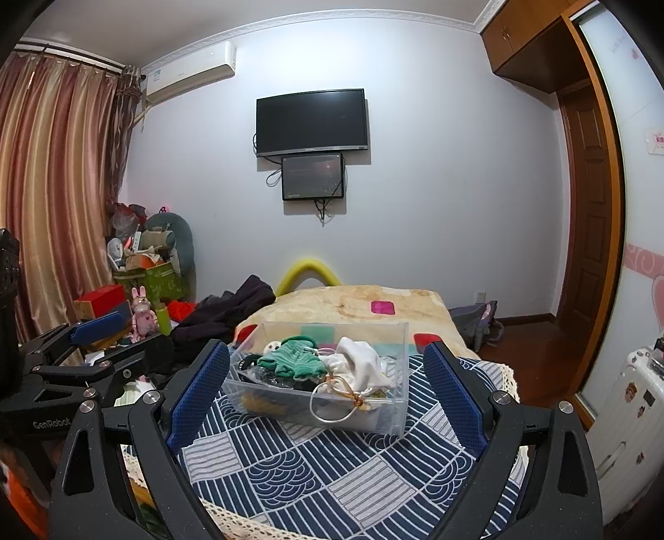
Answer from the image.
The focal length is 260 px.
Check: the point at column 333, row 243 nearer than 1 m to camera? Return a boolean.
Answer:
false
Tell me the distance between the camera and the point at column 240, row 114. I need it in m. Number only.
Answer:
1.52
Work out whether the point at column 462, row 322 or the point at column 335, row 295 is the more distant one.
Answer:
point at column 462, row 322
